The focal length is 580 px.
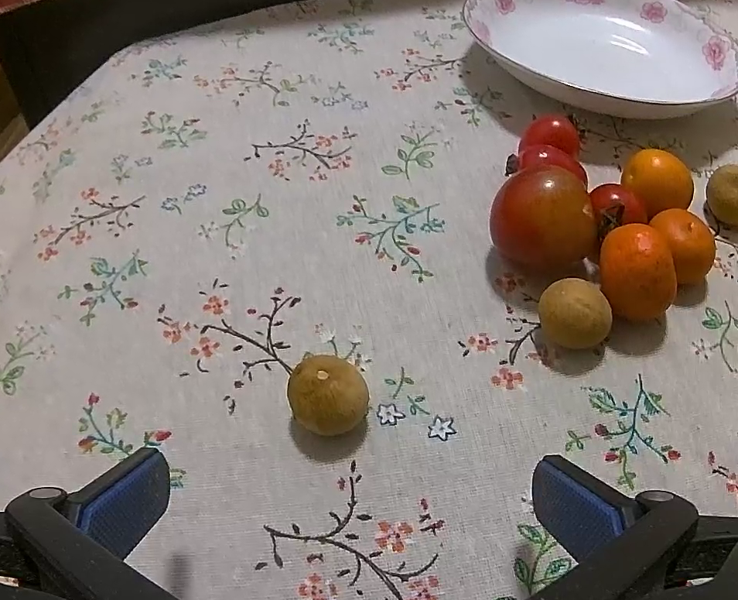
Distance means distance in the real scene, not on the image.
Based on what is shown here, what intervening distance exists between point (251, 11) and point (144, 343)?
310mm

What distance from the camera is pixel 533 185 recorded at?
0.208 m

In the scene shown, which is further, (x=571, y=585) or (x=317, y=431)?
(x=317, y=431)

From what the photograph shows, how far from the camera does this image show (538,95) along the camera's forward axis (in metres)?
0.310

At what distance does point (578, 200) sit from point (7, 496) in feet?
0.794

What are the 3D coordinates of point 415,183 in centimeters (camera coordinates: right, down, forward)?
(2.2, -5.5, 26.8)

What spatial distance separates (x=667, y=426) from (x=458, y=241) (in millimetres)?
114

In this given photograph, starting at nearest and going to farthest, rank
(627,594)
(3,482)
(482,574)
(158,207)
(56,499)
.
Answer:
(627,594) → (56,499) → (482,574) → (3,482) → (158,207)

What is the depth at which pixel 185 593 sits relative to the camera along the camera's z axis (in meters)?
0.157

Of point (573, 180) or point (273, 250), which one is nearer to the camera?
point (573, 180)

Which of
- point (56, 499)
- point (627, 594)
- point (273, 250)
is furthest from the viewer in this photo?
point (273, 250)

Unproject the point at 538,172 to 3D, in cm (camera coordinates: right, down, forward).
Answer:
(6.5, -4.9, 21.1)

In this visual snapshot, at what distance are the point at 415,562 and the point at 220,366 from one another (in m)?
0.101

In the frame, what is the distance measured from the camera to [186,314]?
0.742 feet

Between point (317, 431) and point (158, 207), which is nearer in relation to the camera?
point (317, 431)

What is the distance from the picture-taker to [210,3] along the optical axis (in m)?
0.398

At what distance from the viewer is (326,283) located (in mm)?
233

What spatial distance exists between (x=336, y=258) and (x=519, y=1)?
247 millimetres

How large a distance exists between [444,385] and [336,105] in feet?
0.615

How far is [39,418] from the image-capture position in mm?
197

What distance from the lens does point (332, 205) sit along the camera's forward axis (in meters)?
0.261

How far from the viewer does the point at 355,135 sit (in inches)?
11.52

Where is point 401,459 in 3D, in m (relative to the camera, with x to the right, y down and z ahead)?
(0.011, 0.052, 0.183)
